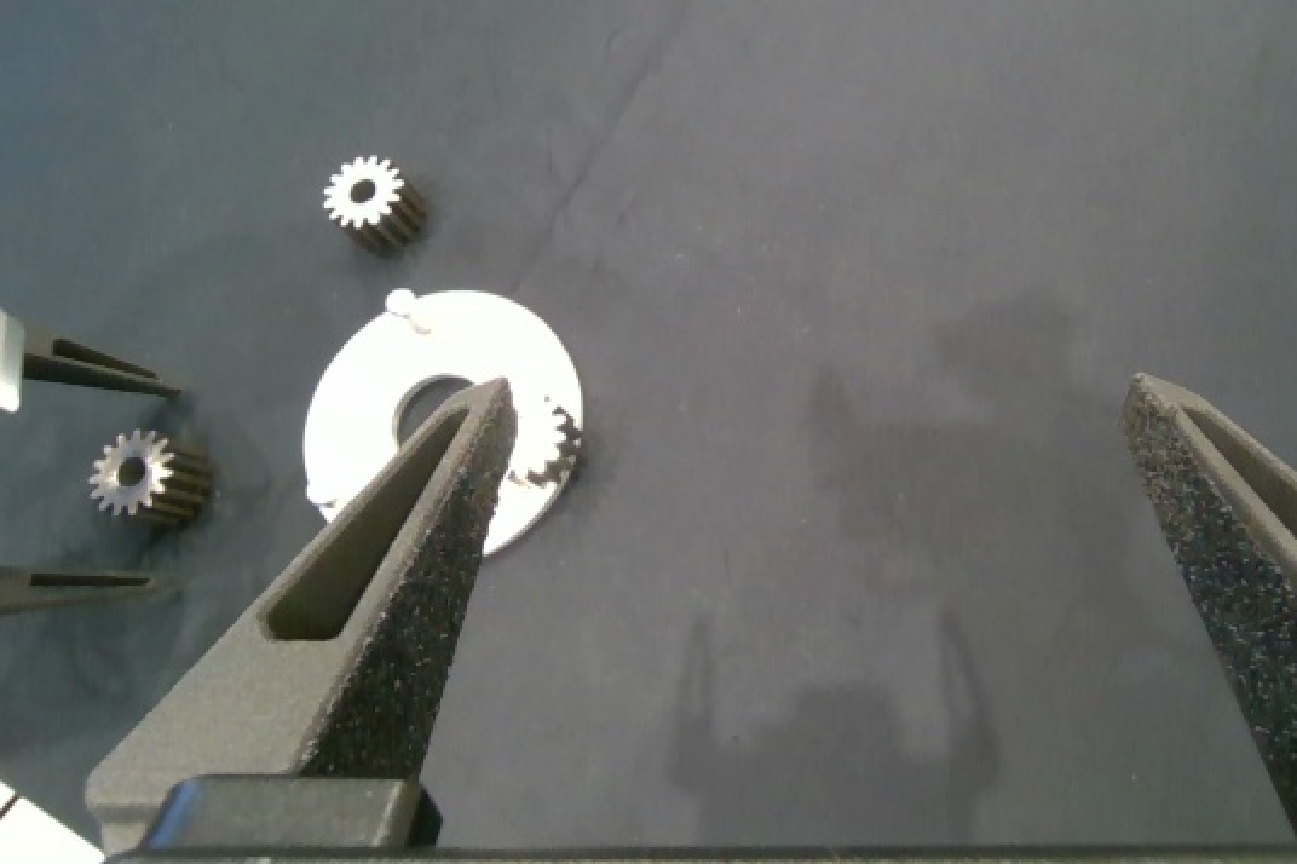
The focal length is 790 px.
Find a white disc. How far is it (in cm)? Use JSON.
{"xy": [458, 335], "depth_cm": 39.4}
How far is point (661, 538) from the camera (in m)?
0.362
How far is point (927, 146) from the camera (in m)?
0.405
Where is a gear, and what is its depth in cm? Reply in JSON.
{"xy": [373, 204], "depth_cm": 40.4}
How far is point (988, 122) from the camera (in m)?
0.405
